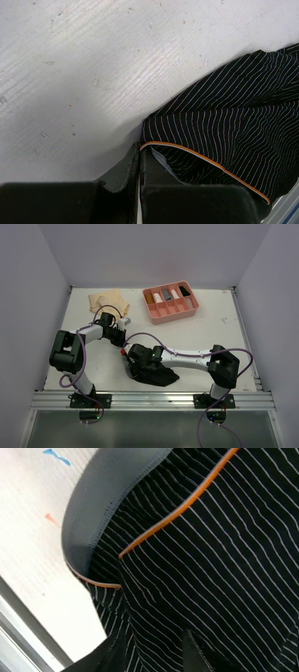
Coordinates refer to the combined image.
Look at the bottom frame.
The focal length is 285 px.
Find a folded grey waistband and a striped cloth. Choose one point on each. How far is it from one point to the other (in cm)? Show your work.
Folded grey waistband: pixel (92, 500), depth ~ 16.5 cm
Striped cloth: pixel (243, 529), depth ~ 15.3 cm
Gap across the image ~ 8.7 cm
Depth gap = 16.5 - 15.3 = 1.2 cm
Distance = sqrt(gap across the image**2 + depth gap**2) = sqrt(8.7**2 + 1.2**2) = 8.8 cm
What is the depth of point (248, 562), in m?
0.160
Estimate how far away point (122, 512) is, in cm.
17.0
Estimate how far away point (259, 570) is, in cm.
16.2
